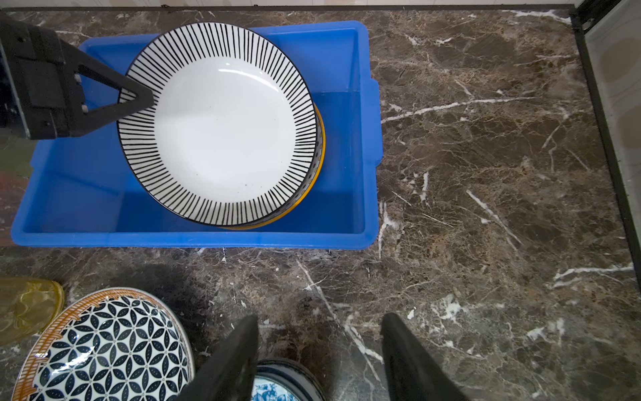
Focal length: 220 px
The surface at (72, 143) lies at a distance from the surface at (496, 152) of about 53.7 cm.
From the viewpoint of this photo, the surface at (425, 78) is 34.7 cm away.
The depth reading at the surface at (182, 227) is 30.6 cm.
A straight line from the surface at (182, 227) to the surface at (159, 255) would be 4.8 cm long.
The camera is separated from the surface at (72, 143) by 26.5 cm.
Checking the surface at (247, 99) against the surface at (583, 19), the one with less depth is the surface at (247, 99).
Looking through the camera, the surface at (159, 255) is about 30.6 cm away.
